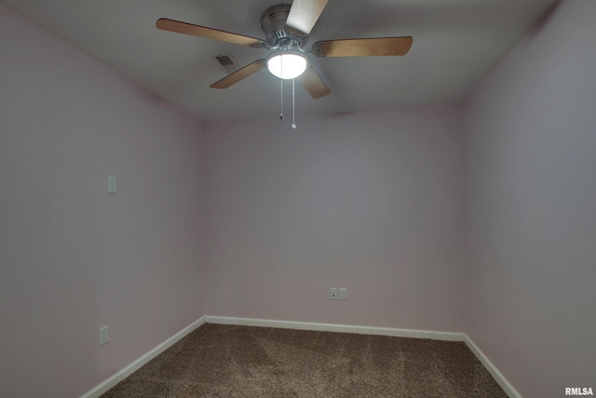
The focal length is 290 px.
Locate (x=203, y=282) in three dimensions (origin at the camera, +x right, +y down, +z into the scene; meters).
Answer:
(-1.05, 0.93, 3.25)

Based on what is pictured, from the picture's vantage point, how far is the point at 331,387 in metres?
2.02

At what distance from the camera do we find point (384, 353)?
97.4 inches

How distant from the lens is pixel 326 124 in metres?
3.01

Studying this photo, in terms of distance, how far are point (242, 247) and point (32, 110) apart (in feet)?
6.75

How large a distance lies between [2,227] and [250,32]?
5.32ft

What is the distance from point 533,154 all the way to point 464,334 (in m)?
1.84

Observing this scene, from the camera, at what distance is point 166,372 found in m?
2.21

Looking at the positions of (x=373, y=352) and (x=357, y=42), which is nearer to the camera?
(x=357, y=42)

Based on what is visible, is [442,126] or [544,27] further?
[442,126]

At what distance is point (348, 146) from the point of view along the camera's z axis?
2.96m

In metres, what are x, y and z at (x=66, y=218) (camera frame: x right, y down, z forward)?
(-1.40, 0.12, 1.76)

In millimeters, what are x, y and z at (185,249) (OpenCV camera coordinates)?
(-1133, 508, 2945)

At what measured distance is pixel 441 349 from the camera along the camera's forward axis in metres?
2.54

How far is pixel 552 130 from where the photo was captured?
1.47 m

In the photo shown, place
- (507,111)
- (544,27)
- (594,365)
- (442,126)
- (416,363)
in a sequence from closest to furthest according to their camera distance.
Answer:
(594,365), (544,27), (507,111), (416,363), (442,126)

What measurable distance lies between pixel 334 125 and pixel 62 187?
2.28m

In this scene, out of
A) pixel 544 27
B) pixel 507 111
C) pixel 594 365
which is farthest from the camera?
pixel 507 111

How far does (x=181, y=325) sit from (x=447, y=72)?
125 inches

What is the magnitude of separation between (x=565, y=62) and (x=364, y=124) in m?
1.67

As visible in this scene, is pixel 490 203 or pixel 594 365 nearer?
pixel 594 365

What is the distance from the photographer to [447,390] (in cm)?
198

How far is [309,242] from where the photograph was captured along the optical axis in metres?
3.02
